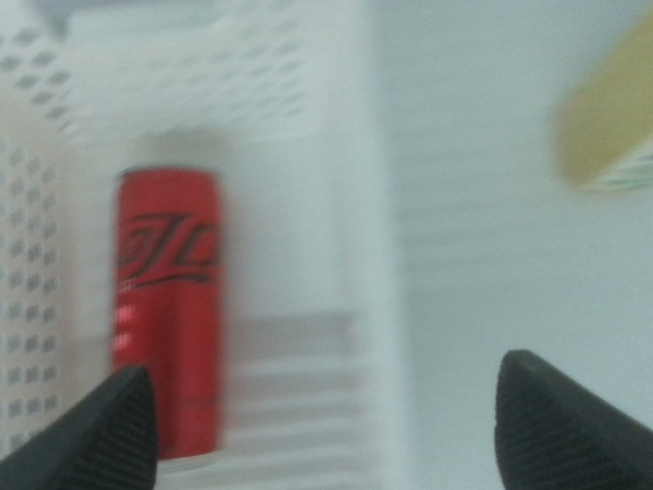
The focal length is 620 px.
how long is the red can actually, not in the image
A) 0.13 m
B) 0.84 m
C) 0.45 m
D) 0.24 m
A) 0.13 m
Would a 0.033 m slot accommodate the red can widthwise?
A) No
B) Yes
A) No
